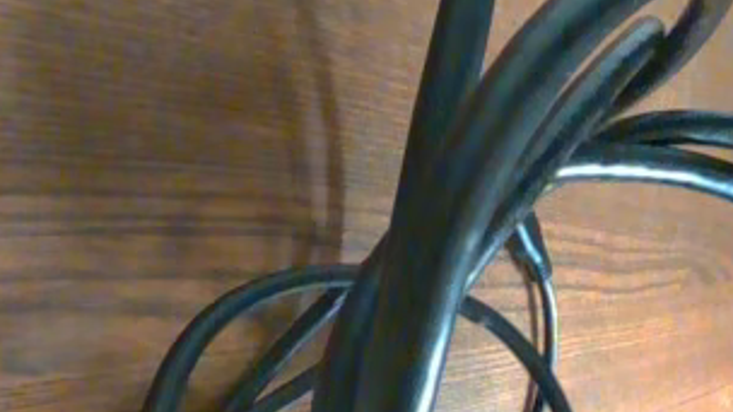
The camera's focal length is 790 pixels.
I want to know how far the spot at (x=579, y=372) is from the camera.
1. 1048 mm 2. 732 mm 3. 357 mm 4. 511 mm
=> 3
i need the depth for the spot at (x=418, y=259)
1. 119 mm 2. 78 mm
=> 2
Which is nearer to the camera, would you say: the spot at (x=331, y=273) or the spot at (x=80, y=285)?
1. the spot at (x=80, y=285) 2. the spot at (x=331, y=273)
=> 1
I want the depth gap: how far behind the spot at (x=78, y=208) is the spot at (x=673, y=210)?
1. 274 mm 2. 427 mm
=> 1
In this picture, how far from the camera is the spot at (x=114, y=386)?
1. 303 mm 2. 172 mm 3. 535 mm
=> 2
